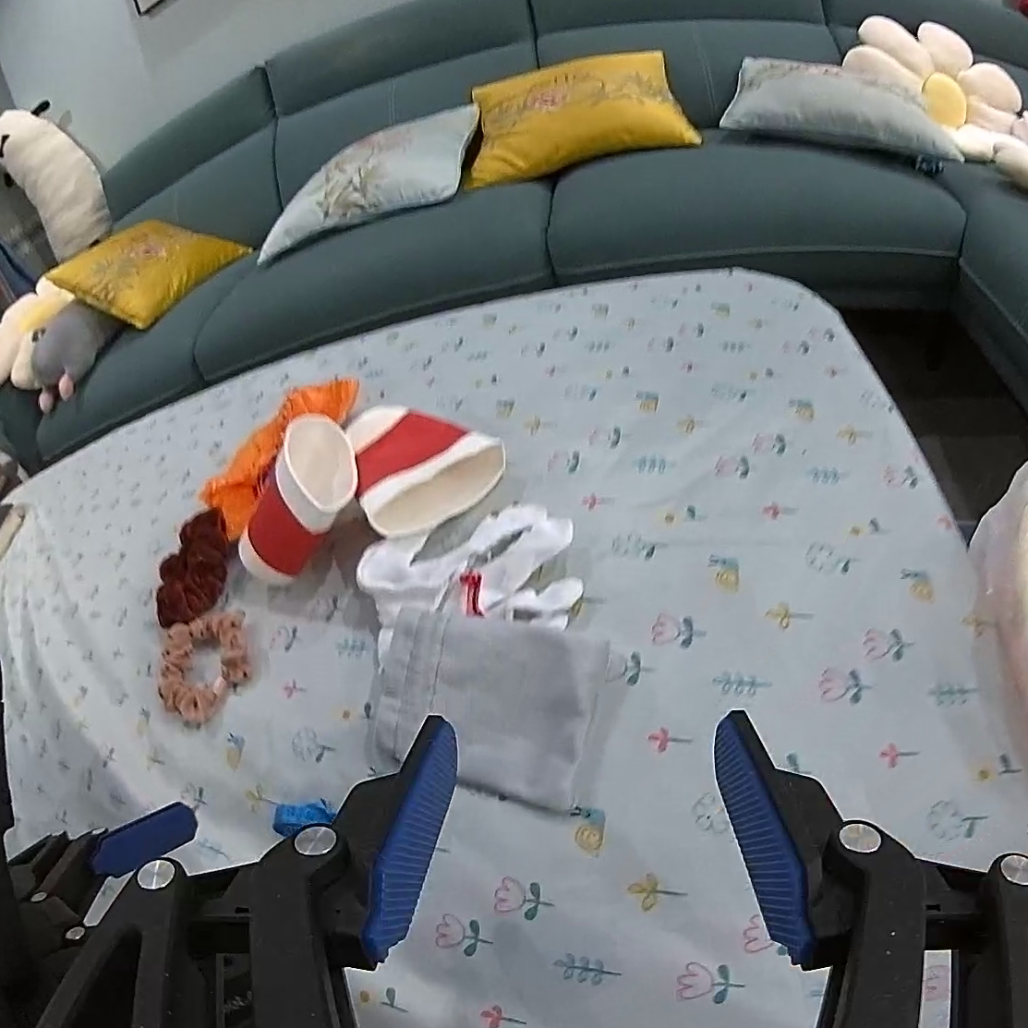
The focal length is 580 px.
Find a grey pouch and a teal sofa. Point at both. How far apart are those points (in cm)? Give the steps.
Grey pouch: pixel (500, 706), depth ≈ 23.8 cm
Teal sofa: pixel (675, 207), depth ≈ 71.0 cm
Offset in the image plane ≈ 63.8 cm
Depth offset = 71.0 - 23.8 = 47.2 cm
Straight-line distance = √(offset in the image plane² + depth offset²) = √(63.8² + 47.2²) = 79.4 cm
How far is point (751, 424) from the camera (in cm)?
32.3
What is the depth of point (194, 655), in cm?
30.2
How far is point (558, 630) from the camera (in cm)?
24.8
